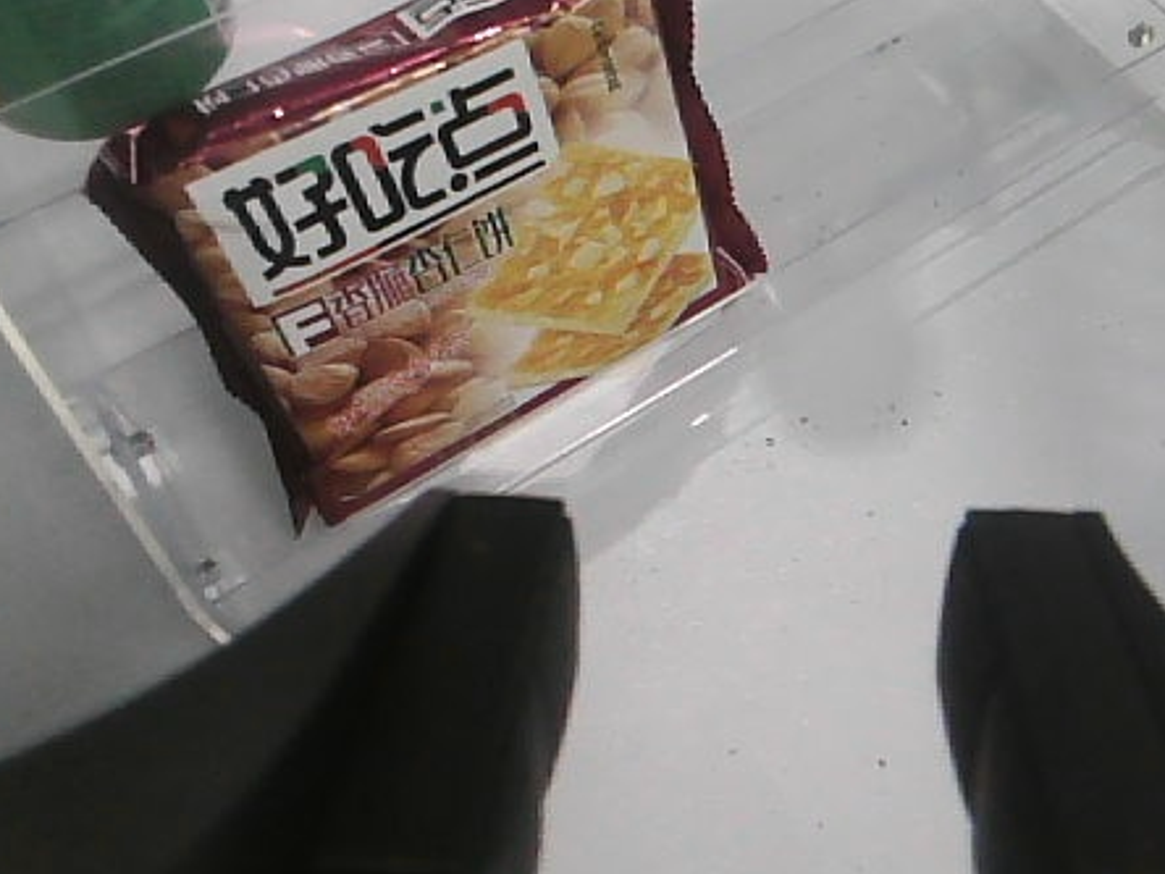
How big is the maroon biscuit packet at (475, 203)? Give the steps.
Real span ~ 13.4 cm
Edges: (207, 338), (700, 91)
Span in the image = sqrt((700 - 207)**2 + (338 - 91)**2) = 551 px
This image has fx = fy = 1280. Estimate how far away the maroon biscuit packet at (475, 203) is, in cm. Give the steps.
Distance = focal length * real span / span in the image = 1280 * 13.4 / 551 = 31.1 cm
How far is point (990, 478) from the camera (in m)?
0.375
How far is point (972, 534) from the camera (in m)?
0.110
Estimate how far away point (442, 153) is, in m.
0.298
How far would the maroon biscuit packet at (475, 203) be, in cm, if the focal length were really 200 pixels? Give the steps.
Distance = focal length * real span / span in the image = 200 * 13.4 / 551 = 4.9 cm
